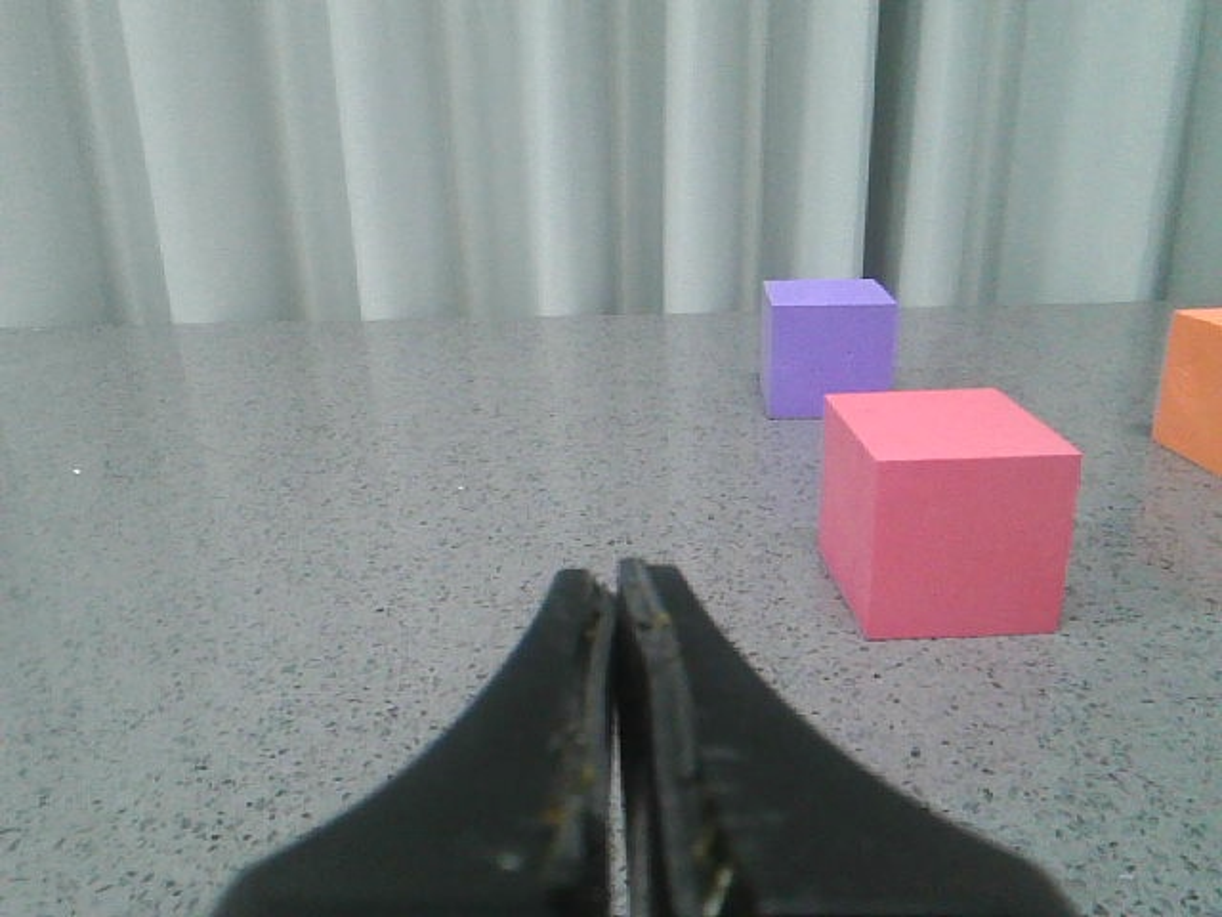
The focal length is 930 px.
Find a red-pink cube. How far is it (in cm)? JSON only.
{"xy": [948, 486], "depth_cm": 27.3}
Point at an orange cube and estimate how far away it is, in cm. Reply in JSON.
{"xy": [1190, 400], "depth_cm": 41.2}
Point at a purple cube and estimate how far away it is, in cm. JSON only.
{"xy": [829, 329], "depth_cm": 46.1}
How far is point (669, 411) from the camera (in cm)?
49.5
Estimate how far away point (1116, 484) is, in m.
0.39
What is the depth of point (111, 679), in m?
0.28
